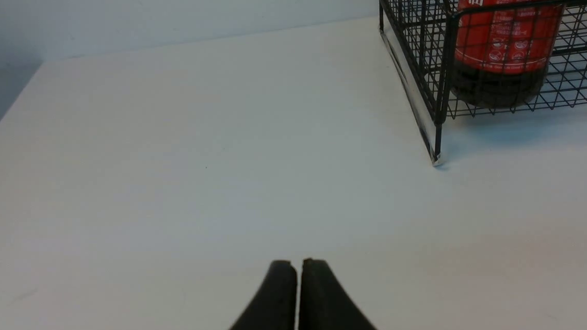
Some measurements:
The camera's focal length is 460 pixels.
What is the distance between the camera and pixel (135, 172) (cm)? 37.5
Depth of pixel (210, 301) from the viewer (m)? 0.272
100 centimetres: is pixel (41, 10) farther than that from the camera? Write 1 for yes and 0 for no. 0
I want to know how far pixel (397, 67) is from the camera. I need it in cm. 46.3
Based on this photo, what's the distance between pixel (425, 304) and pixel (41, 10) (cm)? 50.6
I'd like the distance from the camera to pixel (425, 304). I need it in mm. 258
